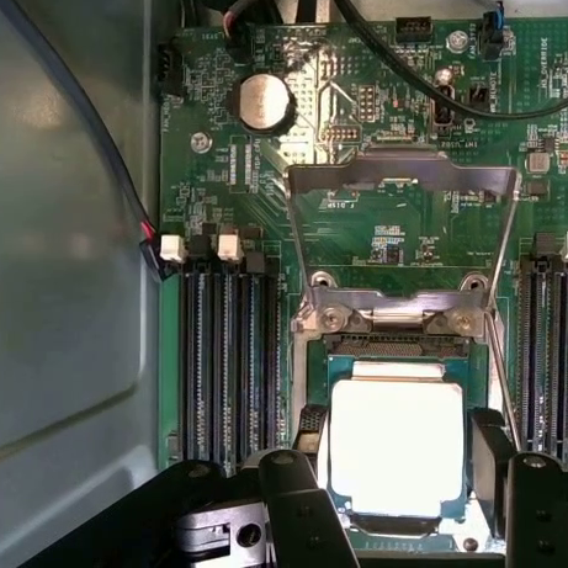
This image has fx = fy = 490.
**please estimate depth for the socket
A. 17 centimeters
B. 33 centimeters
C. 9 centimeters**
A

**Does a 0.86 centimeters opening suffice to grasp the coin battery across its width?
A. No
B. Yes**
A

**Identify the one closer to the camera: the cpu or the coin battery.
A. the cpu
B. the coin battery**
A

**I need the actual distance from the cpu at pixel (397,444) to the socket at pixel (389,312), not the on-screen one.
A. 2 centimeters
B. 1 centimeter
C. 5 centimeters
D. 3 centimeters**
C

